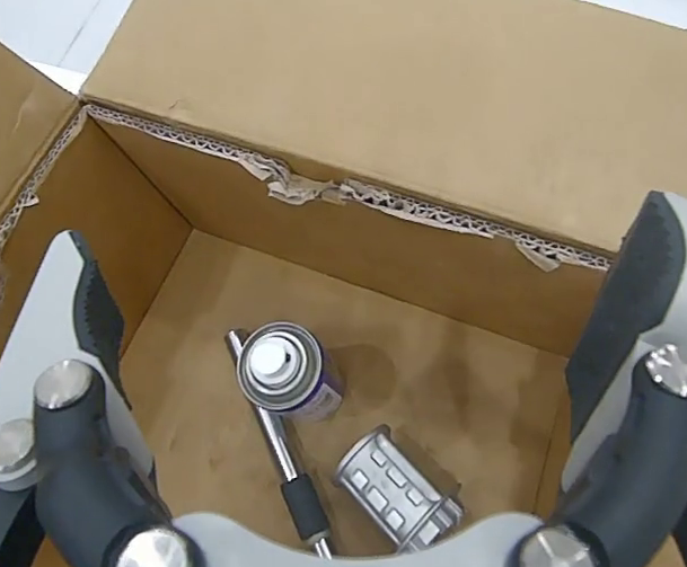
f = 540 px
Compute the depth of the perforated cylinder near (399,489) in camera coordinates. Give it in meters. A rough figure will do.

0.30

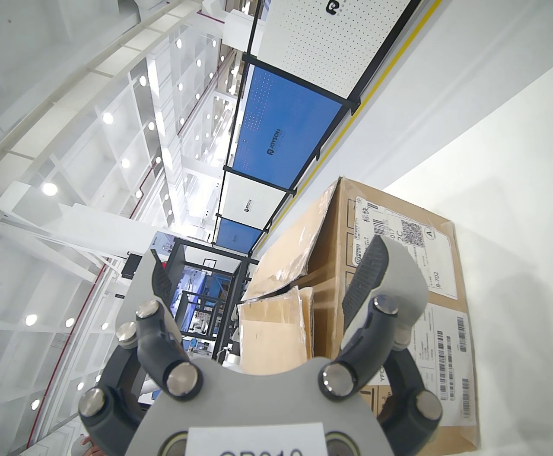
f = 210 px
Compute the depth of the labelled box near (333,241) in camera coordinates. Give it in meters. A rough figure will do.

0.19

